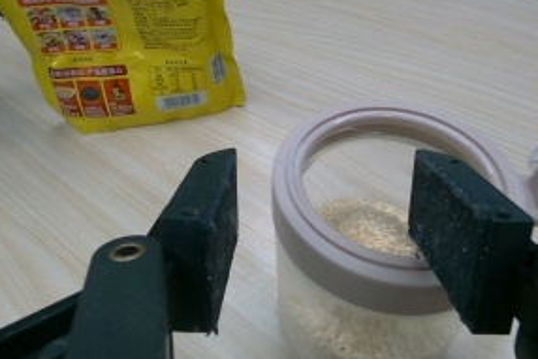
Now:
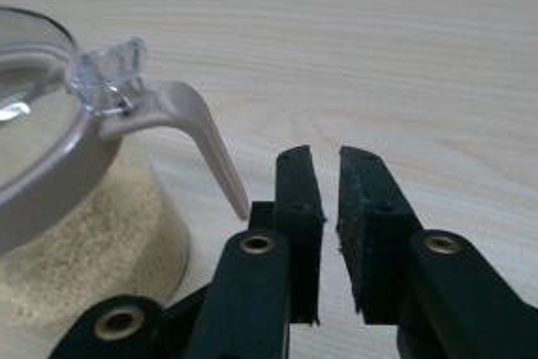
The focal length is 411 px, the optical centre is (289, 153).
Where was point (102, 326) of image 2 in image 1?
on the gripper
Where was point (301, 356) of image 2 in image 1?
out of view
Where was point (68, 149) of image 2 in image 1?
hidden
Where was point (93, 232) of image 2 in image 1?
hidden
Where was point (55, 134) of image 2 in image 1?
hidden
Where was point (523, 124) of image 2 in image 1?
out of view
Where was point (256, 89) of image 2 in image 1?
hidden
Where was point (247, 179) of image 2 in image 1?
hidden
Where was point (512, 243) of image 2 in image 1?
out of view
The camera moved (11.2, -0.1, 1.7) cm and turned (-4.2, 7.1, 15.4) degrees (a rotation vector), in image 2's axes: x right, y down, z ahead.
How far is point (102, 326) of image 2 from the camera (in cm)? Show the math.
In image 1: it moves with the camera, so can't triangulate
Estimated depth ≈ 5.8 cm
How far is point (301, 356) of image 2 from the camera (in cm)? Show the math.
In image 1: out of view, so can't triangulate
Estimated depth ≈ 15.5 cm
